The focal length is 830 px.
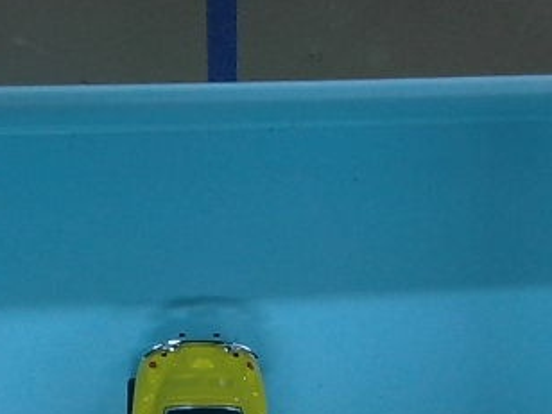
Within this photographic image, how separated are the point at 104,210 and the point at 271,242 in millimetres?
57

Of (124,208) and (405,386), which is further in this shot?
(405,386)

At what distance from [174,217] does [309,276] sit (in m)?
0.05

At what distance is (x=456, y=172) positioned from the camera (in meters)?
0.29

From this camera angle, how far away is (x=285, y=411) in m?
0.30

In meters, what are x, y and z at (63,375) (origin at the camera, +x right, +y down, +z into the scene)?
(-0.074, 0.058, 0.281)

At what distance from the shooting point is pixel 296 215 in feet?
0.94

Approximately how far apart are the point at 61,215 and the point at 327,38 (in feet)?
0.34

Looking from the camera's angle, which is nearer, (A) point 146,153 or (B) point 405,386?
(A) point 146,153

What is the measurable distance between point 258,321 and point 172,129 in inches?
2.84

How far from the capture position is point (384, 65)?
0.29 m

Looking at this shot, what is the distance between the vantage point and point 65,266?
0.902 ft

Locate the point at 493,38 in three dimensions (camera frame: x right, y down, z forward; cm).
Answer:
(7.2, -5.6, 29.3)

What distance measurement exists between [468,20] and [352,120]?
5.1cm

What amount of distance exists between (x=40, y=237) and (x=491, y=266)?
156mm

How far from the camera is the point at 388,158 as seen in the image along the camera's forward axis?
28.8cm

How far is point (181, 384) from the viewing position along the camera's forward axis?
26.2 centimetres

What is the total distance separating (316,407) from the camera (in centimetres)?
29.8

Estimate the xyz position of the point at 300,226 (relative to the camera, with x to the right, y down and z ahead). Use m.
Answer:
(0.008, 0.007, 0.286)

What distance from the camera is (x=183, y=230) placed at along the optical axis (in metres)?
0.28

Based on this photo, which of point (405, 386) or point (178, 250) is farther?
point (405, 386)
